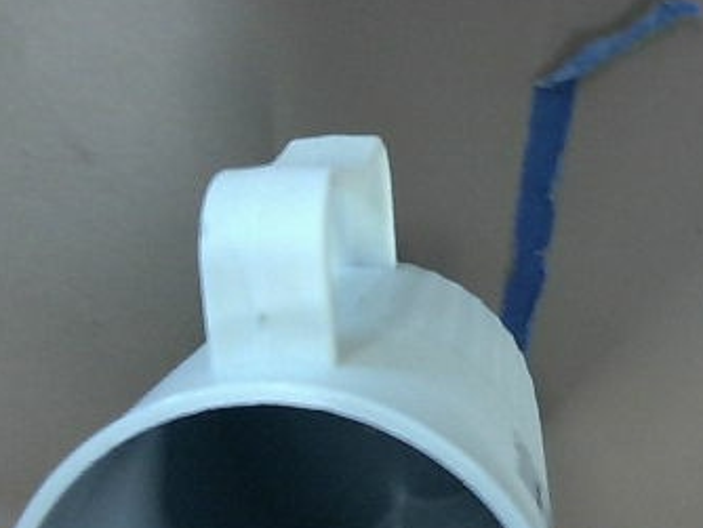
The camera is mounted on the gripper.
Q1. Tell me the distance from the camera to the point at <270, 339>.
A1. That's 0.141 m.

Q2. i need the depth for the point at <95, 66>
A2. I'd estimate 0.226 m.

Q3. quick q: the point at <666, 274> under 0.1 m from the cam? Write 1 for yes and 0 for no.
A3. 0

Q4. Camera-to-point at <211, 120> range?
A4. The depth is 0.227 m.

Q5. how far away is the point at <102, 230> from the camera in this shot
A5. It's about 0.240 m away.

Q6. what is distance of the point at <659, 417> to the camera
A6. It's 0.241 m away.

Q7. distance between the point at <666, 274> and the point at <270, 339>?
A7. About 0.122 m, straight-line.

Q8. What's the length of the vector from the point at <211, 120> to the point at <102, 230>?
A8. Straight line: 0.039 m.

